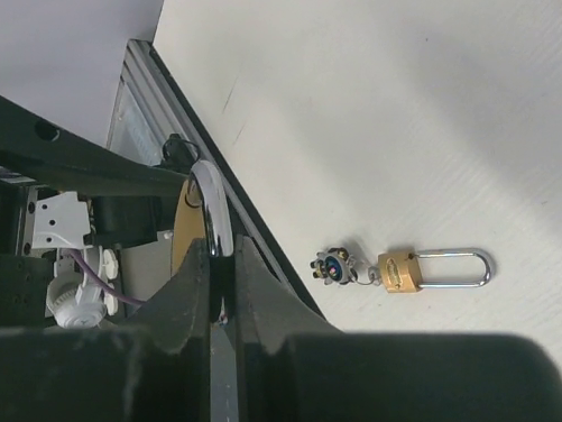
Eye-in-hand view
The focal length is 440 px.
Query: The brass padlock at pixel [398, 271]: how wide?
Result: I'd say 2.6 centimetres.
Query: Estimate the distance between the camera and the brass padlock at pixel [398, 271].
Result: 31.6 centimetres.
